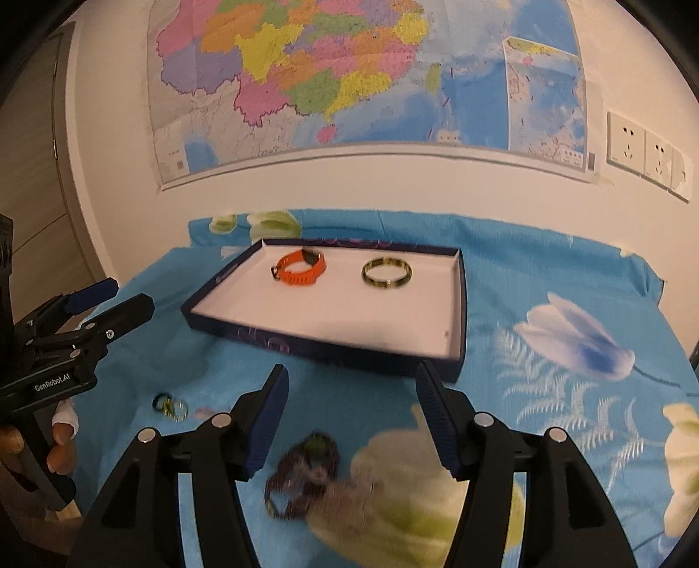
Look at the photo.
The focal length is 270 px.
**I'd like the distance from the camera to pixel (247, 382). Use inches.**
About 8.5 inches

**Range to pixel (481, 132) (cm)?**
About 28.9 centimeters

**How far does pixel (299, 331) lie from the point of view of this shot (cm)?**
About 26.4 centimeters

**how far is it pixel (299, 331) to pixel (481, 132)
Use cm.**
About 35.8 centimeters

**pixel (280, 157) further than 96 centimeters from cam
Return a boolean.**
False

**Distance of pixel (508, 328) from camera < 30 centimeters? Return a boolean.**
True

